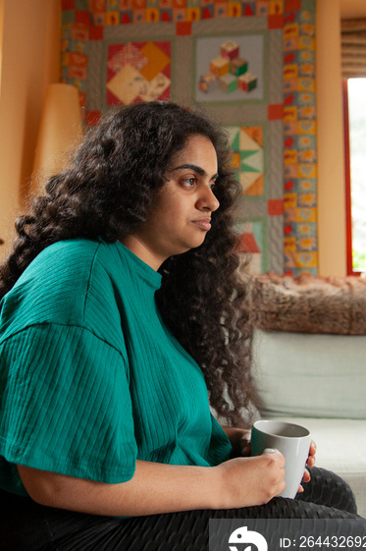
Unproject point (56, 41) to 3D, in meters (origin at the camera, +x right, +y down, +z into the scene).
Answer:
(-0.79, -1.46, 3.18)

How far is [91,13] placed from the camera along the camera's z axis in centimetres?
314

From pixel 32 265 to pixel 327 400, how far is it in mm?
1427

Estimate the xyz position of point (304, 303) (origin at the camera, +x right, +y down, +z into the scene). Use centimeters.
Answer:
(47, 11, 195)

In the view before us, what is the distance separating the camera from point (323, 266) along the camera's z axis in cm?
293

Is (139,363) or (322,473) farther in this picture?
(322,473)

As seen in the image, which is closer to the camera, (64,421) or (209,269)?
(64,421)

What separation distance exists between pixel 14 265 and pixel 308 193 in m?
2.30

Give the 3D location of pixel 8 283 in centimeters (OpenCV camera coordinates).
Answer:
(-32, 1, 91)

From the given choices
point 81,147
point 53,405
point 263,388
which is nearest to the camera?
point 53,405

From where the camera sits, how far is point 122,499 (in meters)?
0.64

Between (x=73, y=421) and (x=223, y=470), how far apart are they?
244 millimetres

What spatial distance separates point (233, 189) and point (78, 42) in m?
2.34

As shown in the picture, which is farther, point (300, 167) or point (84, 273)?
point (300, 167)

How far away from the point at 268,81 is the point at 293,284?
1.53 meters

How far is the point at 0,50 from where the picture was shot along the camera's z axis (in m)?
2.56

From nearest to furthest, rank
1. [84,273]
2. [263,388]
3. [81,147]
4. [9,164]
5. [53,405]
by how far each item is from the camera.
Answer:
1. [53,405]
2. [84,273]
3. [81,147]
4. [263,388]
5. [9,164]

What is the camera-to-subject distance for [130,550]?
0.65 meters

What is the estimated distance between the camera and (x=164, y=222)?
92 cm

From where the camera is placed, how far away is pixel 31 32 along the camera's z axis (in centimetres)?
292

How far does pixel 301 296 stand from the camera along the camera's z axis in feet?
6.46

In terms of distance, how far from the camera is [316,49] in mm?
3028

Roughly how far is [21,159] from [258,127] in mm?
1373
